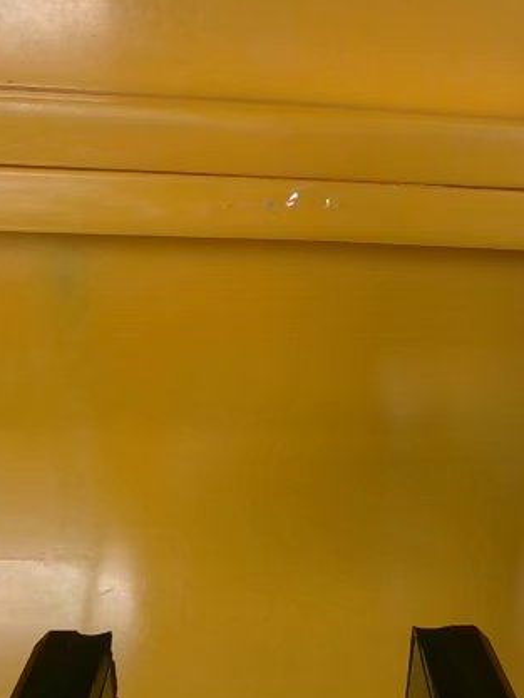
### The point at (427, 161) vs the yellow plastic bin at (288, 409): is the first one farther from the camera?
no

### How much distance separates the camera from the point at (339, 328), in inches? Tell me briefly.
The z-distance from the camera to the point at (339, 328) is 9.5 in.

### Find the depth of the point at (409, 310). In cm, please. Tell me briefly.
From the lens, the point at (409, 310) is about 24.1 cm away.

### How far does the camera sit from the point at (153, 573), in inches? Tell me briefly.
From the lens, the point at (153, 573) is about 10.5 in away.

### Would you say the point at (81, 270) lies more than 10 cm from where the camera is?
yes

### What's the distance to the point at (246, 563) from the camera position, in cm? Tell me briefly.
Looking through the camera, the point at (246, 563) is about 26.9 cm away.

